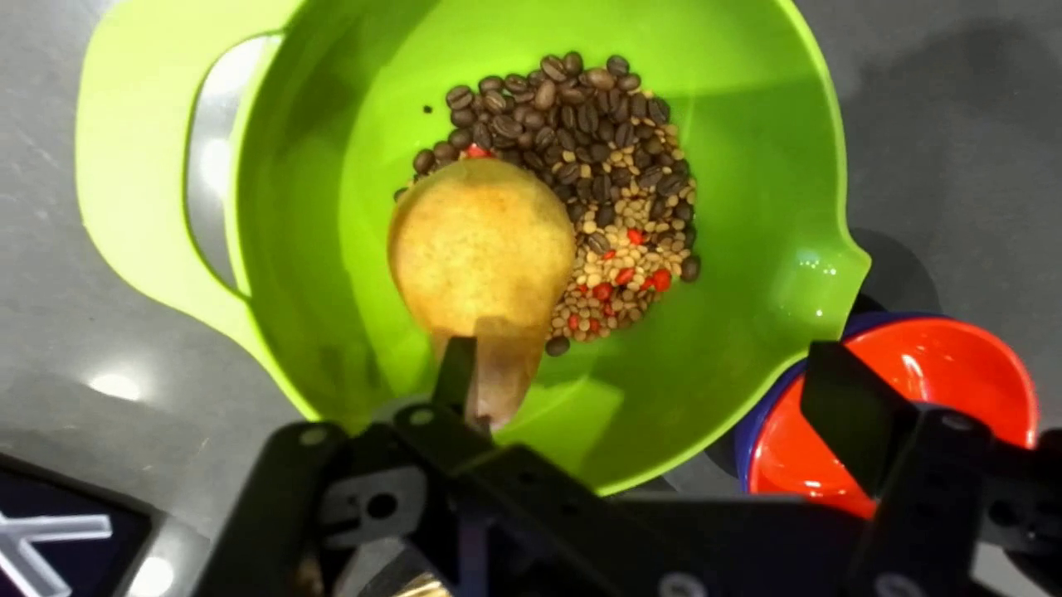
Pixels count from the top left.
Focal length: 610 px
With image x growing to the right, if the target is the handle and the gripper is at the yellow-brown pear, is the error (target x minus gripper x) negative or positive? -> negative
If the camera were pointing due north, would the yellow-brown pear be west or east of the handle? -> east
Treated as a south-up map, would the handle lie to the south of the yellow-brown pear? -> yes
